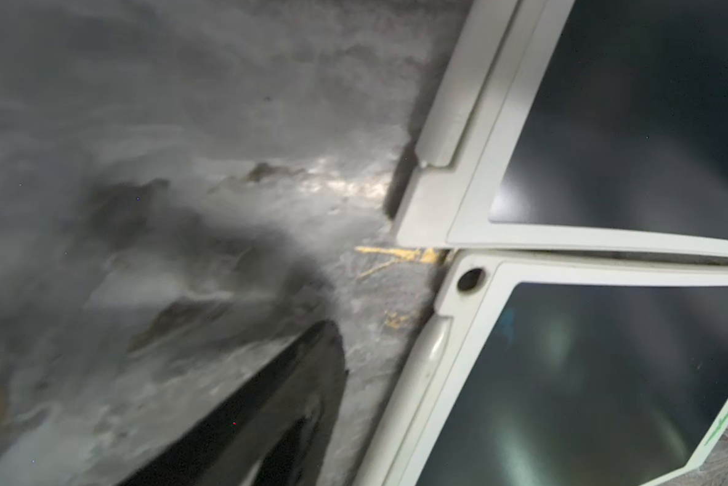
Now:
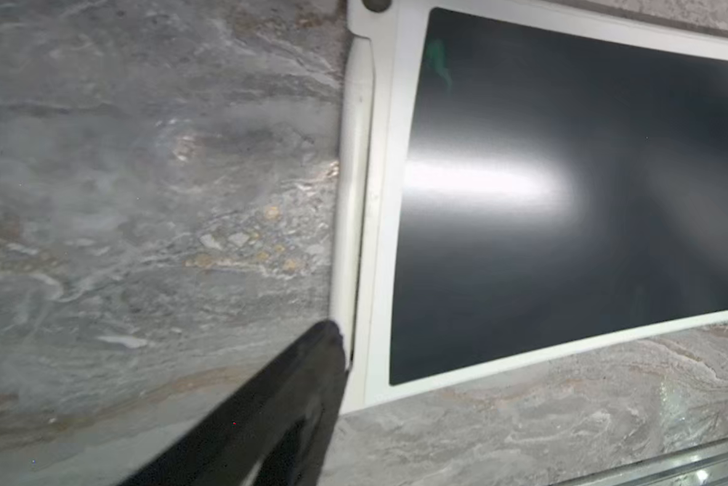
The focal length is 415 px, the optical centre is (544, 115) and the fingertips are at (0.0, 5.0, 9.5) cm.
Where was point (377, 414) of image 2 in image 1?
out of view
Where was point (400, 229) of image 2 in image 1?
[446, 424]
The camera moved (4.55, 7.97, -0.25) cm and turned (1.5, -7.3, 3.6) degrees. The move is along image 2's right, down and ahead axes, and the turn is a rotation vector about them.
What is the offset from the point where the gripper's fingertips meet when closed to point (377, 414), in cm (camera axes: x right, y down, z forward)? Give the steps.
In image 1: out of view, so can't triangulate
Depth by eye ~ 17.6 cm
Right of the camera ~ -7.1 cm
Down from the camera ~ 11.9 cm
Offset = (right, down, depth) - fingertips = (-7.1, 11.9, 17.6) - (0.0, 5.0, 9.5) = (-7.1, 6.9, 8.1) cm
Between the fingers? no
